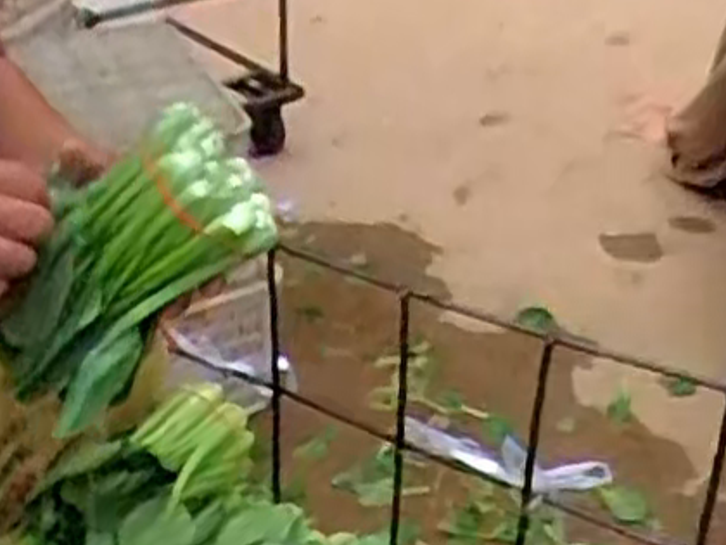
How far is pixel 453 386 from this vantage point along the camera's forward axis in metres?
2.912

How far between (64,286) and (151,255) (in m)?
0.057

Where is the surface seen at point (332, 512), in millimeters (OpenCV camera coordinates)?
(-60, 473, 2255)

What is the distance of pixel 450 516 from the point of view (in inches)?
82.41

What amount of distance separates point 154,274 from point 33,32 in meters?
2.083

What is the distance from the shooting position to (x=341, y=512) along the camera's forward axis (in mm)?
2239

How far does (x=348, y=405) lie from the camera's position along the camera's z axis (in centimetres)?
264.9

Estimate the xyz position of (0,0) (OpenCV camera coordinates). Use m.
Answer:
(-0.875, -0.657, 2.702)

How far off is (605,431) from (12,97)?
1765 mm

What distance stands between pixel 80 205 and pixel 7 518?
332 mm

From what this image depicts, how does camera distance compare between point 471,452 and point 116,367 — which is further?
point 471,452

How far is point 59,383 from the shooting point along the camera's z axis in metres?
0.748

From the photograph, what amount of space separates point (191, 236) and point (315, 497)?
1.645m

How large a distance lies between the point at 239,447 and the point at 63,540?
6.81 inches

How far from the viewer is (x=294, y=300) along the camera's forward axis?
2.615 metres

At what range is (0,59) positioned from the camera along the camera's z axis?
0.940 meters

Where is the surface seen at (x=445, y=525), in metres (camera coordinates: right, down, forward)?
(0.150, 0.463, 2.111)

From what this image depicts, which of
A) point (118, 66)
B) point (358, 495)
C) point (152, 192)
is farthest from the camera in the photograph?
point (118, 66)

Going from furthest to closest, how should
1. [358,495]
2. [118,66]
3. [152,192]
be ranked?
[118,66] > [358,495] > [152,192]

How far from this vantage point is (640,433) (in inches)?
92.25

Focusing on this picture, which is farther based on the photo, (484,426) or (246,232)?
(484,426)

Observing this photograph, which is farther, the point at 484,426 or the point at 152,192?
the point at 484,426

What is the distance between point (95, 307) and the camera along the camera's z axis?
70.1cm
